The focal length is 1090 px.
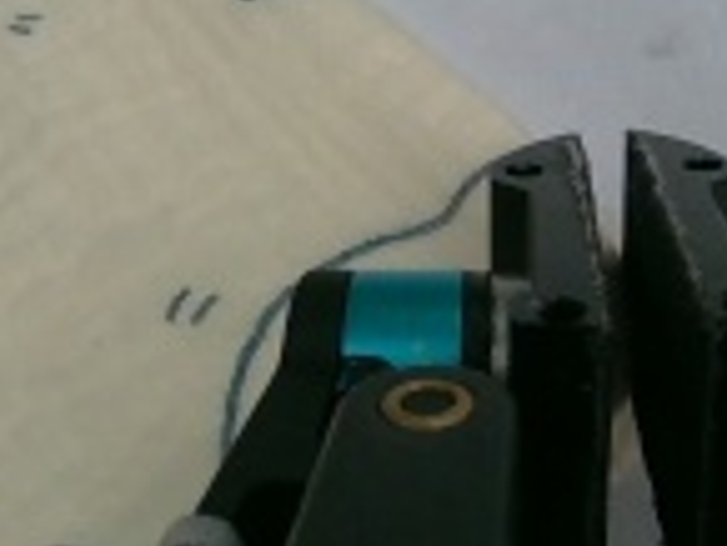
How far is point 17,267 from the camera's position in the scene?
131 millimetres

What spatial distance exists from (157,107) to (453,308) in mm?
65

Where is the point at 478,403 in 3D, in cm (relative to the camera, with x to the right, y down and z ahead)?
(0.8, 0.8, 7.0)

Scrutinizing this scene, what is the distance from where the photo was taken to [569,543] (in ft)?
0.254

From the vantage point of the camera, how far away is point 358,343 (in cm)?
8.3

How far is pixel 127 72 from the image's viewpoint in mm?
139

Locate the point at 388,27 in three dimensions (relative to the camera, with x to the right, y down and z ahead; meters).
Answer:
(0.003, -0.031, 0.135)

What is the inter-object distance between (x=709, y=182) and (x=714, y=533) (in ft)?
0.093

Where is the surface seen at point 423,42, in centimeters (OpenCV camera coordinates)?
(0.8, -2.9, 13.3)

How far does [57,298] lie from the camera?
0.128 m

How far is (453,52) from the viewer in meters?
0.132

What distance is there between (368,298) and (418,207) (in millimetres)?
40

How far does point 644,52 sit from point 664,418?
5.8cm

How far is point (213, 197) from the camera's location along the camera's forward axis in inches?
5.05

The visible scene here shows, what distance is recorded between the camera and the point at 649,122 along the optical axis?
122mm

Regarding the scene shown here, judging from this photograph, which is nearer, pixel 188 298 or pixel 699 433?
pixel 699 433

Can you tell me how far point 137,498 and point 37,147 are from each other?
47 millimetres

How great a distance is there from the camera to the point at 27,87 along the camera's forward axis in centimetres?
14.2

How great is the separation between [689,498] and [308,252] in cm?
5.7

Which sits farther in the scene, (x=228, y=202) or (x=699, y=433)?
(x=228, y=202)
